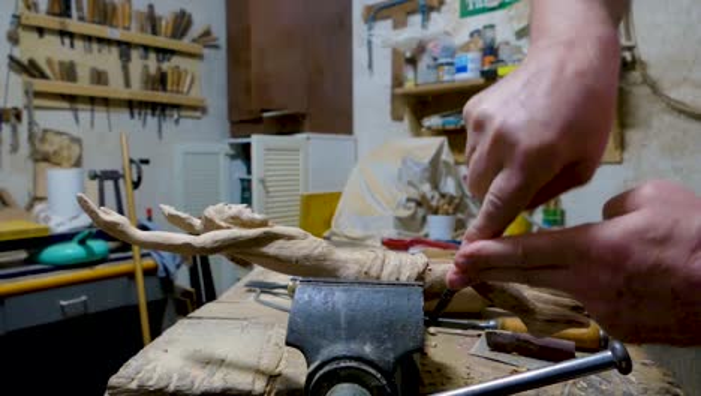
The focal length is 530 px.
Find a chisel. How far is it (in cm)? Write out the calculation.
Pixel: (517, 326)
Edges: (426, 320), (607, 339)
Size in the image = sqrt((607 - 426)^2 + (339 - 320)^2) = 182 px
Physical size: about 20.2 cm
Depth = focal length * physical size / size in the image = 530 * 20.2 / 182 = 58.8 cm
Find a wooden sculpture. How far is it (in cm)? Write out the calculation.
Pixel: (325, 258)
Edges: (78, 200), (586, 317)
Size in the image = sqrt((586 - 78)^2 + (317 - 200)^2) = 521 px
Physical size: about 54.0 cm
Depth = focal length * physical size / size in the image = 530 * 54.0 / 521 = 54.9 cm
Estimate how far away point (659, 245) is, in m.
0.392
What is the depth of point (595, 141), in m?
0.405
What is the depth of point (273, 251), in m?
0.545
